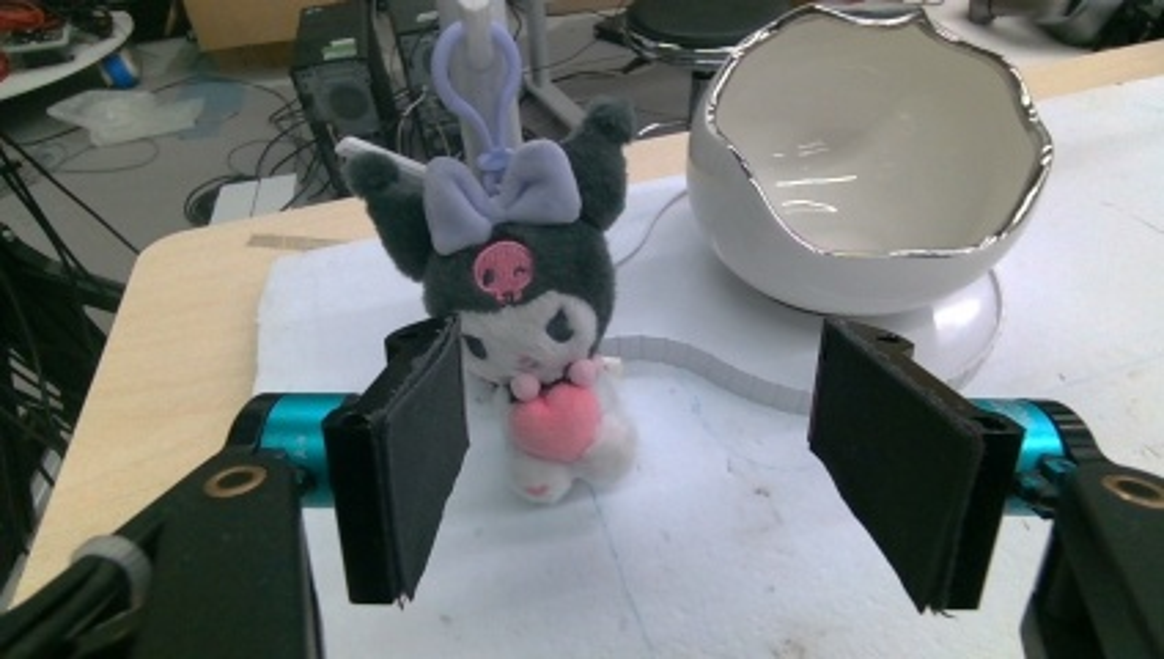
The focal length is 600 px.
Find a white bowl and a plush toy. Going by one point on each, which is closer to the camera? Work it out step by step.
White bowl: at (871, 149), depth: about 29.2 cm
Plush toy: at (495, 240), depth: about 18.1 cm
Comparison: 18.1 < 29.2
Closer: plush toy
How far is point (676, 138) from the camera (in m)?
0.43
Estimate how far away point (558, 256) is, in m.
0.18
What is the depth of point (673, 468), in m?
0.23
